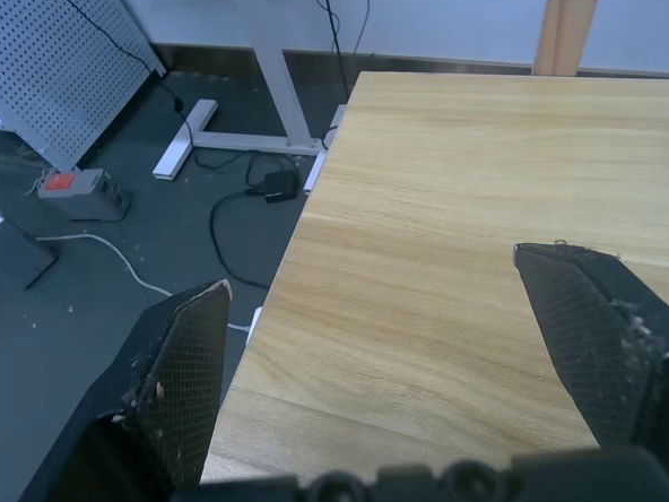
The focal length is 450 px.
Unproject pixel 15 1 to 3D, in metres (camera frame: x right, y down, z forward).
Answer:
(-0.775, -0.605, 1.114)

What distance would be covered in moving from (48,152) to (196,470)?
147.5cm

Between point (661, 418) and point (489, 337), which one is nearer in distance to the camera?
point (661, 418)

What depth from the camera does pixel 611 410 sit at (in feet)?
0.233

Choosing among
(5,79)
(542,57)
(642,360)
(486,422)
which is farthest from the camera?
(5,79)

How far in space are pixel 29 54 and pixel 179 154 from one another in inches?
16.88

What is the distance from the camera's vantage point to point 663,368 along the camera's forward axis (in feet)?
0.199

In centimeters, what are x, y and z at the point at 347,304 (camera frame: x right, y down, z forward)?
(0.6, 2.4, 20.1)

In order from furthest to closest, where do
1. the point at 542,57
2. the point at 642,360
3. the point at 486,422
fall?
the point at 542,57, the point at 486,422, the point at 642,360

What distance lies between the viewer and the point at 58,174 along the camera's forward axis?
125.0 cm

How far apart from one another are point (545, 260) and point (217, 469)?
144 mm

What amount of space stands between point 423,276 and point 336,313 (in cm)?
4.2

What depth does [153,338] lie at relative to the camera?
72 mm

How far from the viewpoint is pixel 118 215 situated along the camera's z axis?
1.311m

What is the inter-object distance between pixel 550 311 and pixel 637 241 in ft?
0.424

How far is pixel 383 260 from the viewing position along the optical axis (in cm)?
21.1

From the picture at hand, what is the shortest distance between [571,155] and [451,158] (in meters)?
0.058

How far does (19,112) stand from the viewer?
3.901ft

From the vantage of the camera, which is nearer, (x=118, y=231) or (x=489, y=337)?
(x=489, y=337)

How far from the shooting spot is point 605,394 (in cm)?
7.2

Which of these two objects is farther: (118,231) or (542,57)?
(118,231)

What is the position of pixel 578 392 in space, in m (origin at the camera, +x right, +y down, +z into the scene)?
(0.044, 0.026, 0.081)

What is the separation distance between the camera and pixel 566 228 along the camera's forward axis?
0.200 meters
